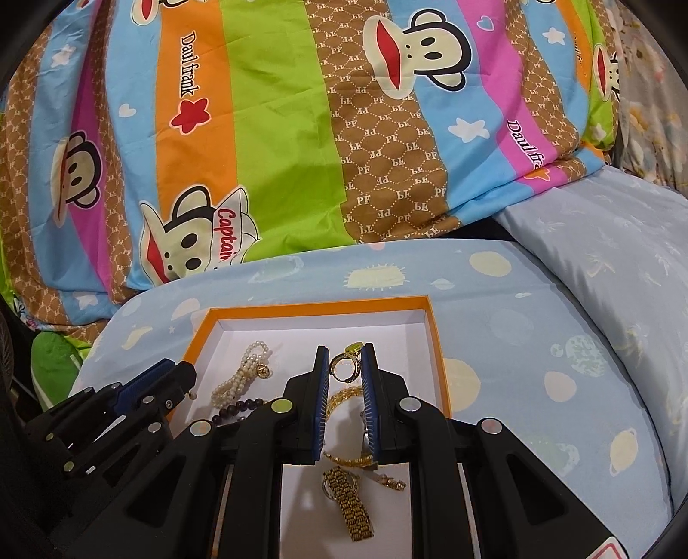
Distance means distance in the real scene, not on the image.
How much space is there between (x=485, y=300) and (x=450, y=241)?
0.368ft

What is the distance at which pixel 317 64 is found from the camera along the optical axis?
307 mm

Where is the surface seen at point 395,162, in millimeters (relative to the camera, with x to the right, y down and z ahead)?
(70, -177, 339)

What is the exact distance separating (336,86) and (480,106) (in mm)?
234

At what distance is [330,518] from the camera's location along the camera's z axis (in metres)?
0.117

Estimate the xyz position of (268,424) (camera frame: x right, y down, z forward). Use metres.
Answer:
(-0.022, 0.038, 0.067)

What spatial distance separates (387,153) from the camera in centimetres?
33.8

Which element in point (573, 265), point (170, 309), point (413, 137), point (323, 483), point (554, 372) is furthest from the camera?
point (413, 137)

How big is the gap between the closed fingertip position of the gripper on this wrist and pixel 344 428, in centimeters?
7.0

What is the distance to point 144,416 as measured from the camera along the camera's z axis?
8.1 cm

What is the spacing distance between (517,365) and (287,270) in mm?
267

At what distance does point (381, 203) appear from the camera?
324 millimetres

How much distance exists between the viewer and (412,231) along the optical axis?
34.5 centimetres

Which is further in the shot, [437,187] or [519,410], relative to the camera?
[437,187]

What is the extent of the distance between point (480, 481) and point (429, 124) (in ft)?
1.363

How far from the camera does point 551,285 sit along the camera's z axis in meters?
0.231

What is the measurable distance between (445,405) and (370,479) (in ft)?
0.217

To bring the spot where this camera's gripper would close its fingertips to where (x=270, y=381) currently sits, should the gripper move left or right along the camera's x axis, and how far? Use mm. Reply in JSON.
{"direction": "left", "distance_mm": 63}

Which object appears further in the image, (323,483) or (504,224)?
(504,224)

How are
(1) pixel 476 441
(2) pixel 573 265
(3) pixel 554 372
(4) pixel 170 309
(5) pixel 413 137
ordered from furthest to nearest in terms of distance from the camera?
(5) pixel 413 137, (4) pixel 170 309, (2) pixel 573 265, (3) pixel 554 372, (1) pixel 476 441

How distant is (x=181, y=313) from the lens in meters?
0.281

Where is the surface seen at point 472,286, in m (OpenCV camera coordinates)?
(0.131, -0.003, 0.253)

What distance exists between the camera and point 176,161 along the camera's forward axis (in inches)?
12.20

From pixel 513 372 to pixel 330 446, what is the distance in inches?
5.76

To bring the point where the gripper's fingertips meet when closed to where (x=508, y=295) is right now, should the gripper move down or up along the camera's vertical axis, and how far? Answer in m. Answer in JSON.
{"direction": "up", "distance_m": 0.030}

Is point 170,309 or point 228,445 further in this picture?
point 170,309

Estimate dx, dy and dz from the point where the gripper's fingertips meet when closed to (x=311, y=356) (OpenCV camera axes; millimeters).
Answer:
(-30, 20, 89)
